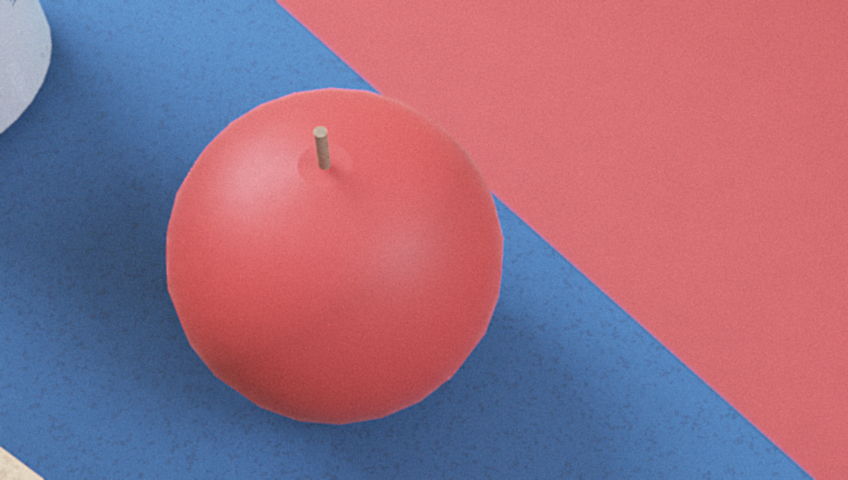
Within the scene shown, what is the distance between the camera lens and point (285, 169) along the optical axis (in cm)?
20.1

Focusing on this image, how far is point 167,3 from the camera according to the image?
1.030 feet

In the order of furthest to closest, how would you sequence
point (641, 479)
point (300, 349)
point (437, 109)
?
1. point (437, 109)
2. point (641, 479)
3. point (300, 349)

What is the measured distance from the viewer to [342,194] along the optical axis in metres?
0.198

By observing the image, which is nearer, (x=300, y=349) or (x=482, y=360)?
(x=300, y=349)

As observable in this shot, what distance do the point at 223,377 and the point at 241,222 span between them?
3.6 centimetres

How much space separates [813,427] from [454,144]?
1.079 metres

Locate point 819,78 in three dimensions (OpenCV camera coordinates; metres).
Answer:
(0.541, -0.221, 1.452)

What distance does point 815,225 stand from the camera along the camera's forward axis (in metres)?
1.325

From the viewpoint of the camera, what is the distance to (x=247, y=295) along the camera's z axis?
19.7 cm

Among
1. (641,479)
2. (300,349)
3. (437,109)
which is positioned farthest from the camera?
(437,109)

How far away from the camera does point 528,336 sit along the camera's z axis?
0.255 metres

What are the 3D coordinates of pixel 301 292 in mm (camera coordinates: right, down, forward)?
(-22, 10, 195)

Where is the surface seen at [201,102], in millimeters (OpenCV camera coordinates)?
(-62, -38, 294)

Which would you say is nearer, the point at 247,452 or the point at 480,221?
the point at 480,221

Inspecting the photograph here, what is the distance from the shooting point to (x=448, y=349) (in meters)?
0.210

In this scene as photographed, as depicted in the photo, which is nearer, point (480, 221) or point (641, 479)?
point (480, 221)

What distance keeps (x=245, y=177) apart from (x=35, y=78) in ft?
0.374

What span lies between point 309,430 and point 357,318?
5.7cm

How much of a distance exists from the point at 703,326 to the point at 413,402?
1.082m

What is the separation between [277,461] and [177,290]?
0.166ft

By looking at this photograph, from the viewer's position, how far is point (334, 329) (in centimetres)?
19.6

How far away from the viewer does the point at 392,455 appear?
24.0cm
